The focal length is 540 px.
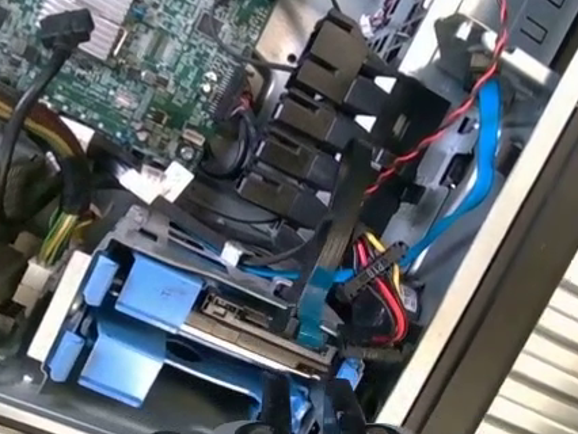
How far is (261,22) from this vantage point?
0.326 m

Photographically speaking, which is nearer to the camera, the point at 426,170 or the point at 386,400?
the point at 386,400

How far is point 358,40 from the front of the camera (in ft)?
0.863

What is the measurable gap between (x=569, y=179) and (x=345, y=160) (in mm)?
86

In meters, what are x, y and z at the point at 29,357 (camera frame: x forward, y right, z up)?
(0.207, -0.104, -0.056)

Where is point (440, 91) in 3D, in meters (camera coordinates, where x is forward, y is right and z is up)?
(0.269, 0.074, 0.061)

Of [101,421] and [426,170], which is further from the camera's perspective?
[426,170]

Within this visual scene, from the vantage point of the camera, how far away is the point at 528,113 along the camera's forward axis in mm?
215

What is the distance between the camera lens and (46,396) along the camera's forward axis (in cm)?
20.0

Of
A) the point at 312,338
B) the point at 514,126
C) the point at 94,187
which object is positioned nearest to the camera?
the point at 312,338

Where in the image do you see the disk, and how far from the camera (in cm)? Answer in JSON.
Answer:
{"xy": [257, 335], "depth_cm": 21.5}

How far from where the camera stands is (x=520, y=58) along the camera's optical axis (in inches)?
8.16

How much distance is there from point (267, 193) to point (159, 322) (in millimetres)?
93

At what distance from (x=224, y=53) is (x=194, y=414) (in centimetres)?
20.7

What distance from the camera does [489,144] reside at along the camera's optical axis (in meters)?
0.214

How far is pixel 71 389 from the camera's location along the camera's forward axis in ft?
0.702

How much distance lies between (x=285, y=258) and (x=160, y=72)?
0.146 meters

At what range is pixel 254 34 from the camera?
0.326 metres

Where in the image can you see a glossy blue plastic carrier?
(130, 320)
